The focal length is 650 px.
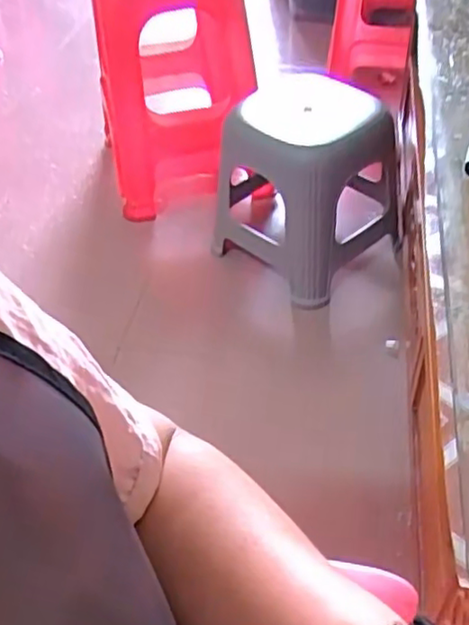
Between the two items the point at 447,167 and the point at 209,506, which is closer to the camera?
the point at 209,506

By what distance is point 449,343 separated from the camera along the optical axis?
0.455 metres

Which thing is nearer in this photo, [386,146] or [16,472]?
[16,472]

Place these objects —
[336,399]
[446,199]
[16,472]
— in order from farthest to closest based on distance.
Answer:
[336,399] > [446,199] > [16,472]

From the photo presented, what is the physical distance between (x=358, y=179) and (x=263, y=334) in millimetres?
357

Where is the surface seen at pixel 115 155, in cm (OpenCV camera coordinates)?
(-24.8, -32.7, 143.1)

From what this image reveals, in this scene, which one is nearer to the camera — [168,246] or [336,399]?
[336,399]

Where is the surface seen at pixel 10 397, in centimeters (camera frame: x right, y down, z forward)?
(-6.9, 2.6, 20.2)

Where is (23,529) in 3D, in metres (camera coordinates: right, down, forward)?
(-0.062, 0.064, 0.187)

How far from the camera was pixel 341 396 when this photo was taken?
4.086 ft

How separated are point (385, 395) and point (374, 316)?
14.8 centimetres

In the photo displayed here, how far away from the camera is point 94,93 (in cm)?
221.2

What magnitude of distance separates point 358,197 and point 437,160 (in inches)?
27.88

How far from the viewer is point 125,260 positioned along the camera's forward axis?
1517 mm

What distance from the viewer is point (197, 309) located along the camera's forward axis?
144.2cm

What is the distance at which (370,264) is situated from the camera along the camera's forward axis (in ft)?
4.227

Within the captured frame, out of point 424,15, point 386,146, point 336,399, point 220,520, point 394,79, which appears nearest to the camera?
point 220,520

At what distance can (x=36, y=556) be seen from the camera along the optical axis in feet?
0.610

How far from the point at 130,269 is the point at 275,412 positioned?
1.566 feet

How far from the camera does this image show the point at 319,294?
3.948 feet

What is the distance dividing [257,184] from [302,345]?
0.364 metres

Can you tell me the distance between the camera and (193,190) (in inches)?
54.07

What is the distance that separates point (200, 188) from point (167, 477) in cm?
110.0
